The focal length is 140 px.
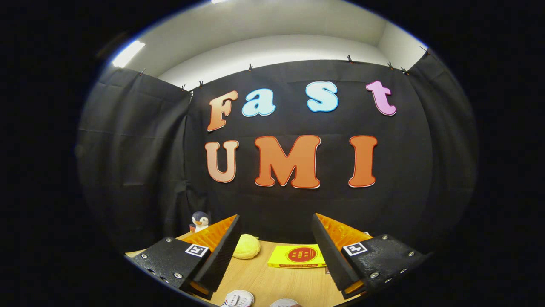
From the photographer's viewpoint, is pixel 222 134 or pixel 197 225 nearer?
pixel 197 225

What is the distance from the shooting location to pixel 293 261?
422mm

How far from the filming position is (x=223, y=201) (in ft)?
2.844

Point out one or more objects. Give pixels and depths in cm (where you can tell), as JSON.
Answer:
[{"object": "wooden table", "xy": [280, 284]}, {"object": "red circle", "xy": [298, 256], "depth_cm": 45.4}, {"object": "yellow round plush", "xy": [246, 246], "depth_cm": 48.4}, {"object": "small penguin toy", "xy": [199, 221], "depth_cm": 57.7}]

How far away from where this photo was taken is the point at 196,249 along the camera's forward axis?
0.064 metres

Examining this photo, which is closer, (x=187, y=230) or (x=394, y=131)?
(x=394, y=131)

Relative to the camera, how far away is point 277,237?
2.403ft

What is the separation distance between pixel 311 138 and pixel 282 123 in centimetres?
18.9

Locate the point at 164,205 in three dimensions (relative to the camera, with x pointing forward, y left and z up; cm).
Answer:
(78.7, 90.2, -42.7)

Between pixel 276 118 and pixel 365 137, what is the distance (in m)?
0.498

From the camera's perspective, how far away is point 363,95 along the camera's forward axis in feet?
1.973

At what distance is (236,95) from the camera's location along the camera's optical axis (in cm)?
85.9

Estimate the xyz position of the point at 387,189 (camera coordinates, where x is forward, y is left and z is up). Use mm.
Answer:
(556, -583, -187)

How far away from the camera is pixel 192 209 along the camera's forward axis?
0.946 metres

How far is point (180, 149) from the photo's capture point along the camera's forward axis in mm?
975

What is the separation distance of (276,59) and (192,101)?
86.4 cm

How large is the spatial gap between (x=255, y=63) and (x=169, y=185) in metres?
1.301
